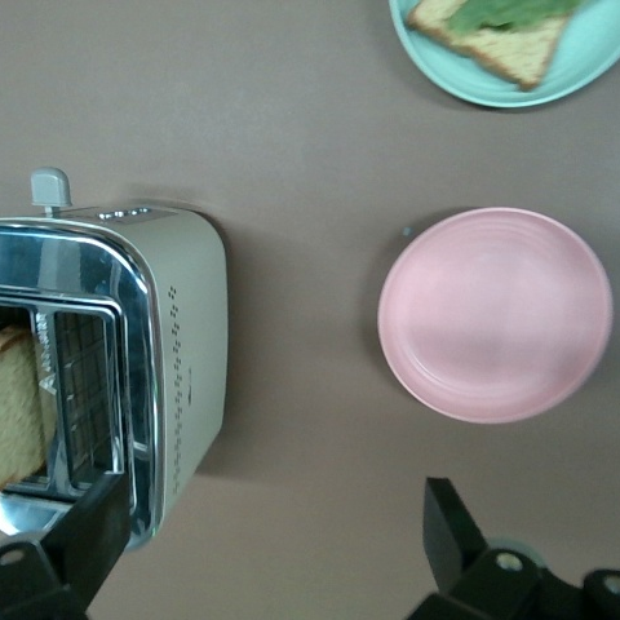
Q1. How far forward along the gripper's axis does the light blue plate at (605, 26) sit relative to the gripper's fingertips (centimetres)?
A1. Along the gripper's pointing direction, the light blue plate at (605, 26) lies ahead of the fingertips by 24.0 centimetres.

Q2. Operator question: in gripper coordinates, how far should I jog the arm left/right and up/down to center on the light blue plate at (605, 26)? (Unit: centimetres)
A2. To center the light blue plate at (605, 26) on the tool axis, the gripper moves 23.7 centimetres to the right and 26.4 centimetres up.

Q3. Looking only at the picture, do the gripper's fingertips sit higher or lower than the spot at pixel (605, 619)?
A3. The gripper's fingertips are higher in the picture.

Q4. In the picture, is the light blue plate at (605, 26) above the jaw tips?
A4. Yes.

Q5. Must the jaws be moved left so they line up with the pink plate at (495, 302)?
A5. no

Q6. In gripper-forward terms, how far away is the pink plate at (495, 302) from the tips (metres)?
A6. In the pointing direction, the distance still to close between the jaws and the pink plate at (495, 302) is 0.301 metres.

